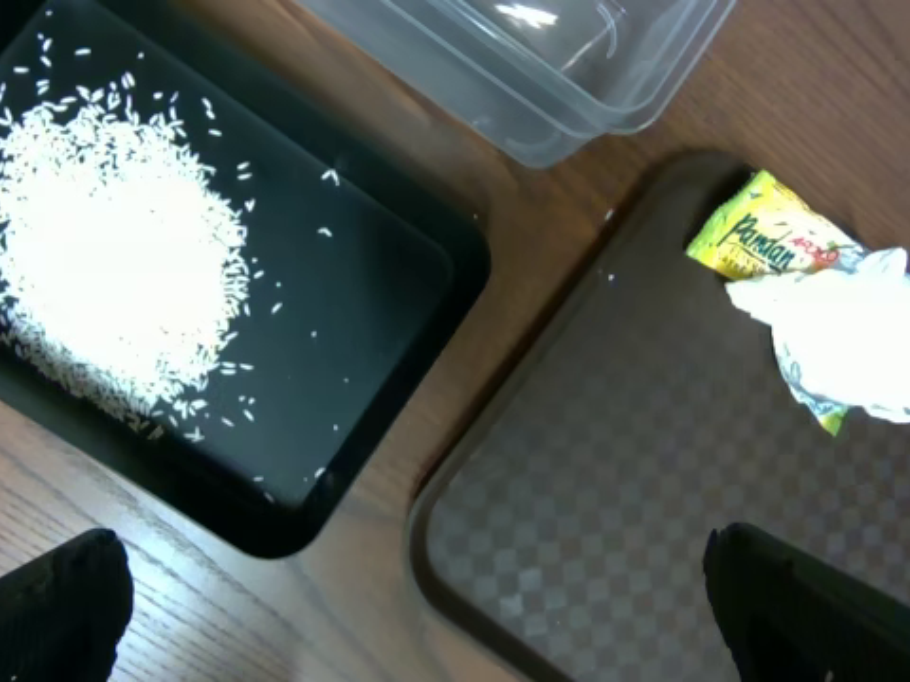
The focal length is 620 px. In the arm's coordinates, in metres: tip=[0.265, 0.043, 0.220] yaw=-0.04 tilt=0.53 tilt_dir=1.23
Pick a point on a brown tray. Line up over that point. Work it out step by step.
Brown tray: pixel (643, 442)
Spot straight below the gripper: (338, 426)
Error right in the image ≈ 0.168 m
Error up in the image ≈ -0.010 m
Image right, in the arm's axes = (cos(yaw), sin(yaw)) = (cos(-0.04), sin(-0.04)) = (0.999, -0.040)
Image up, in the arm's axes = (-sin(yaw), cos(yaw)) = (0.040, 0.999)
Move = error right · image right + error up · image up = 0.168 · (0.999, -0.040) + (-0.010) · (0.040, 0.999) = (0.167, -0.017) m
Goal = tip + move = (0.265, 0.043) + (0.167, -0.017) = (0.432, 0.026) m
Length of the move = √(0.167² + (-0.017)²) = 0.168 m
Lined up before moving (within 0.02 m)? 0.168 ≥ 0.02, so no
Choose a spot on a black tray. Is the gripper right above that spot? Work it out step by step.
Black tray: pixel (378, 285)
Spot straight below the gripper: (338, 426)
Error right in the image ≈ 0.020 m
Error up in the image ≈ 0.074 m
Image right, in the arm's axes = (cos(yaw), sin(yaw)) = (cos(-0.04), sin(-0.04)) = (0.999, -0.040)
Image up, in the arm's axes = (-sin(yaw), cos(yaw)) = (0.040, 0.999)
Move = error right · image right + error up · image up = 0.020 · (0.999, -0.040) + 0.074 · (0.040, 0.999) = (0.023, 0.073) m
Goal = tip + move = (0.265, 0.043) + (0.023, 0.073) = (0.288, 0.116) m
Length of the move = √(0.023² + 0.073²) = 0.077 m
Lined up (within 0.02 m)? 0.077 ≥ 0.02, so no
